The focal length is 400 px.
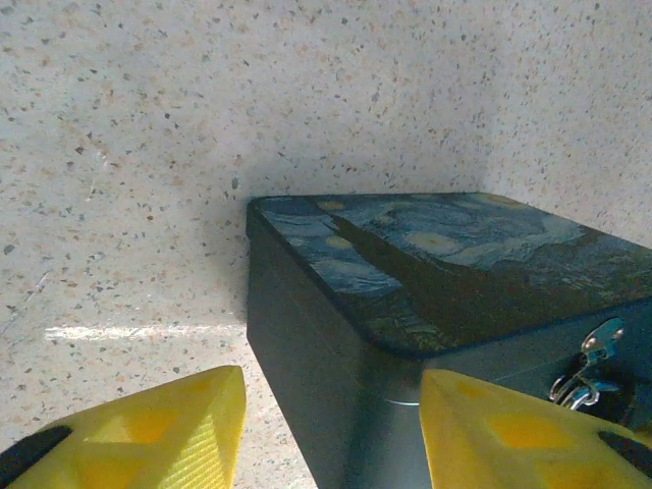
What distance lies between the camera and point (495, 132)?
0.25 meters

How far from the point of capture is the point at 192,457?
6.2 cm

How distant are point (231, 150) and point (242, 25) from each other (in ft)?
0.17

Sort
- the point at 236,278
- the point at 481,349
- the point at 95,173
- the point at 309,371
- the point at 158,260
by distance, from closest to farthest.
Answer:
the point at 481,349, the point at 309,371, the point at 95,173, the point at 158,260, the point at 236,278

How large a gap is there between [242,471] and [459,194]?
0.23 metres

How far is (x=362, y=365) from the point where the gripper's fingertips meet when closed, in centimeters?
1.2

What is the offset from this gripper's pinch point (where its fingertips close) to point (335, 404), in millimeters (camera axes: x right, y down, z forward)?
(2, 15, 27)

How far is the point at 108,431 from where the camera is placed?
0.211 feet

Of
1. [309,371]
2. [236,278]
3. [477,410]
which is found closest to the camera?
[477,410]

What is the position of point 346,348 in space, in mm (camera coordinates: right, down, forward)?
(6, 29, 109)

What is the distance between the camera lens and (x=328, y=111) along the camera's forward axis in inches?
7.76

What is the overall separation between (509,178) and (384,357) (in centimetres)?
22.1

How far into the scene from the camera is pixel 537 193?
291mm

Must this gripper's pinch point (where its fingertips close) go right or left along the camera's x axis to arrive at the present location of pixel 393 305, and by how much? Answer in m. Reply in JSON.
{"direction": "right", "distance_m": 0.018}

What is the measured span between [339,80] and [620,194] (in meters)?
0.29

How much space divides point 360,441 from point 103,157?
14.5 cm

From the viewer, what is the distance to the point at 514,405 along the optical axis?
0.07 meters

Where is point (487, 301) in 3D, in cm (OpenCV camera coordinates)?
(5.0, 1.8, 12.2)

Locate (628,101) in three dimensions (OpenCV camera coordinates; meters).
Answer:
(0.231, -0.109, 0.299)

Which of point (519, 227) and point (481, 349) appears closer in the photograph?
point (481, 349)

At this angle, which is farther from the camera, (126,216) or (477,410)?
(126,216)

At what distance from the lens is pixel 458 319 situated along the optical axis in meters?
0.11

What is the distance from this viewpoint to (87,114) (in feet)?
0.50

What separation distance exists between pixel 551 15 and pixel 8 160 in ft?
0.96

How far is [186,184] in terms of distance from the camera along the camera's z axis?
0.589ft

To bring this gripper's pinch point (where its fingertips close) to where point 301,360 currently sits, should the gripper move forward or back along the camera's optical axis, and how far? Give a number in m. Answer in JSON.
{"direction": "forward", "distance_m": 0.050}

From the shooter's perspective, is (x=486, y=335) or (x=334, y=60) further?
(x=334, y=60)
